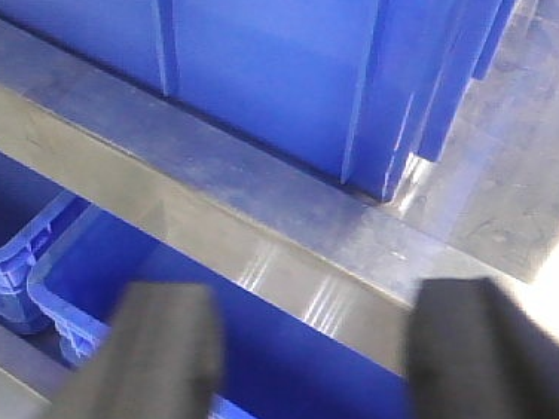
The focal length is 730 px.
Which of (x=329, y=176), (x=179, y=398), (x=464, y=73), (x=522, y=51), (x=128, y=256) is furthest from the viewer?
(x=128, y=256)

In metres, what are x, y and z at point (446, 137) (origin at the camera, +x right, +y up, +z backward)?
(0.077, 0.033, -0.336)

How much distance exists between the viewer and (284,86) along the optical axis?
32.4 centimetres

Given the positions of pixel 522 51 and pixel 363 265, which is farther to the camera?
pixel 522 51

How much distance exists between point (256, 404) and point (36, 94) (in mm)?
525

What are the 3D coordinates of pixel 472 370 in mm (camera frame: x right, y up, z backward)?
(27, -22, -104)

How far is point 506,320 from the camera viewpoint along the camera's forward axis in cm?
10.4

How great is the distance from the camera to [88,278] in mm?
756

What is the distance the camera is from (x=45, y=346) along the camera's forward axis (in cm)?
83.2

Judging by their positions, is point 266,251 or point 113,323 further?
point 266,251

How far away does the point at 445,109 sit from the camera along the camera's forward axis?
31.9 centimetres

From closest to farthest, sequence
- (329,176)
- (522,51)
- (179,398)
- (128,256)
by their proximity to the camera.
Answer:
(179,398) < (329,176) < (522,51) < (128,256)

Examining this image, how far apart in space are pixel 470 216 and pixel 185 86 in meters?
0.154

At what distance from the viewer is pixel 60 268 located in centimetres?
70.7

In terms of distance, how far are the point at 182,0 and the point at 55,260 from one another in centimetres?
43.5

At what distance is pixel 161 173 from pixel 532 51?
0.815 feet

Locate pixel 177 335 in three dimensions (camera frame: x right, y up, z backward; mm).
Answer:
(-13, -16, -99)

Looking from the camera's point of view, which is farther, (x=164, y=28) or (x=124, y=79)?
(x=124, y=79)

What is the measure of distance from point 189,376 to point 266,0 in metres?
0.224

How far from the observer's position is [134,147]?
34.2 cm

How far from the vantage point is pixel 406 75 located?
11.30 inches

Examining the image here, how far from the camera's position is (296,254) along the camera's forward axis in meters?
0.319

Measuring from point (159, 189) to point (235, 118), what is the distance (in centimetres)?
5.2
